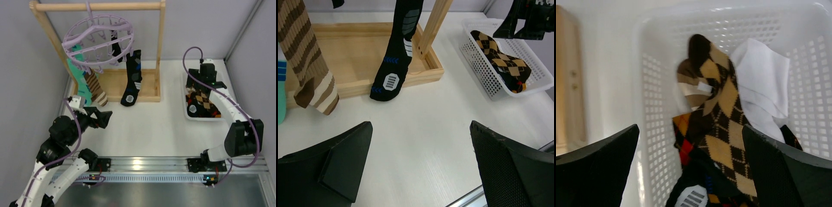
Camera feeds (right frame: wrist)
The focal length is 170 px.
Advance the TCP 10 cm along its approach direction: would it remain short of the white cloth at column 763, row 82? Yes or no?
yes
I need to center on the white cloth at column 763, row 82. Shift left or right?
Should be right.
